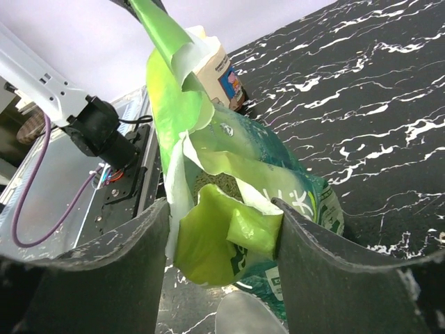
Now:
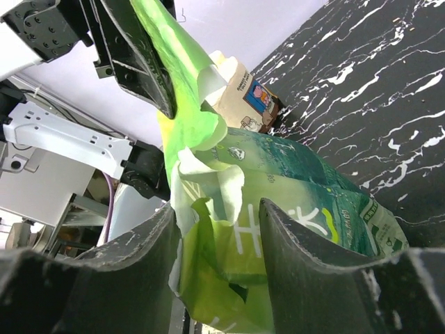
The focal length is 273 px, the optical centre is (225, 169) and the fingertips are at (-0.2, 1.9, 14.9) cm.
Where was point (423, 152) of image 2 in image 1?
[365, 161]
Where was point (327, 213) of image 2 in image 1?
[311, 196]
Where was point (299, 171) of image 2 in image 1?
[273, 154]
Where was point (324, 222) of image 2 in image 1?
[310, 203]
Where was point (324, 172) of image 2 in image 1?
[290, 159]
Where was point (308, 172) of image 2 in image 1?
[279, 156]
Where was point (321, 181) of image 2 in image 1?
[290, 166]
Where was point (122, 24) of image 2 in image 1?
out of view
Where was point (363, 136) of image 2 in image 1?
[320, 140]
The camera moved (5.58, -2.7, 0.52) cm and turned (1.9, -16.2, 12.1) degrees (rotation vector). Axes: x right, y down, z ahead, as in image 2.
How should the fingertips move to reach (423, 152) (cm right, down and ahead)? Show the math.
Same point in image 1: (365, 161)
Lens distortion: small
Corrected for the turn = (365, 161) rotated by (-1.9, 16.2, -12.1) degrees = (476, 124)
Disparity in x = 476 - 423 = 53 px
Pixels from centre = 476 - 225 = 251 px
Depth = (focal length · move right - pixels from centre · move ahead) / disparity = (273 · 5.58 - 251 · 0.52) / 53 = (1523.34 - 130.52) / 53 = 1392.82 / 53 = 26.3 cm
Right of the camera ≈ 19.4 cm
Down from the camera ≈ -1.7 cm
From the fingertips = (right, down, depth) - fingertips = (19.4, -1.7, 26.3) - (-0.2, 1.9, 14.9) = (19.6, -3.6, 11.4) cm
Would closing now pinch that exact spot? no
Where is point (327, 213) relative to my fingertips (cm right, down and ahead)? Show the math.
Same point in image 1: (311, 196)
Lens distortion: small
Corrected for the turn = (311, 196) rotated by (-1.9, 16.2, -12.1) degrees = (413, 179)
Disparity in x = 413 - 327 = 86 px
Pixels from centre = 413 - 225 = 188 px
Depth = (focal length · move right - pixels from centre · move ahead) / disparity = (273 · 5.58 - 188 · 0.52) / 86 = (1523.34 - 97.76) / 86 = 1425.58 / 86 = 16.6 cm
Right of the camera = (x - centre x) · depth / focal length = (327 - 225) · 16.6 / 273 = 6.2 cm
Down from the camera = (y - centre y) · depth / focal length = (213 - 169) · 16.6 / 273 = 2.7 cm
From the fingertips = (right, down, depth) - fingertips = (6.2, 2.7, 16.6) - (-0.2, 1.9, 14.9) = (6.4, 0.8, 1.7) cm
Would closing now pinch that exact spot? no
